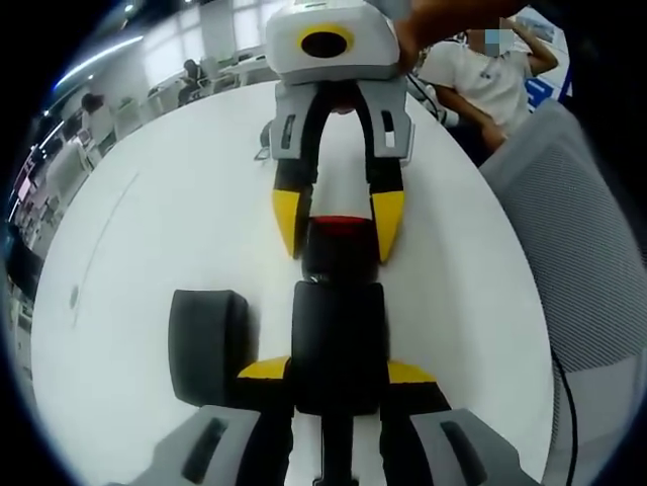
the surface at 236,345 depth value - 0.11 meters
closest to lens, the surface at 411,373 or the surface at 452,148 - The surface at 411,373
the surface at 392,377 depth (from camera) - 0.09 meters
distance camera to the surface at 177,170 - 0.23 meters
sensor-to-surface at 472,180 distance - 0.22 meters
